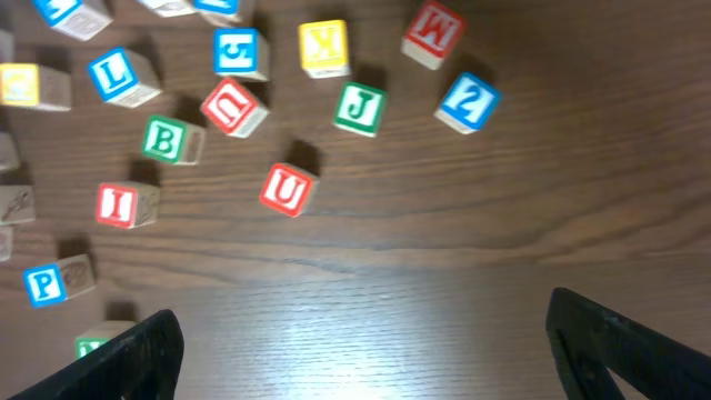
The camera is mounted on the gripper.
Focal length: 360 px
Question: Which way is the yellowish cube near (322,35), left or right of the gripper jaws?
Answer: left

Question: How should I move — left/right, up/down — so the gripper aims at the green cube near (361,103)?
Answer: 0.5cm to the right and 2.8cm up

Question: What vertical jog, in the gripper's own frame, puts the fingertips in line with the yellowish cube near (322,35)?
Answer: 7.1cm up

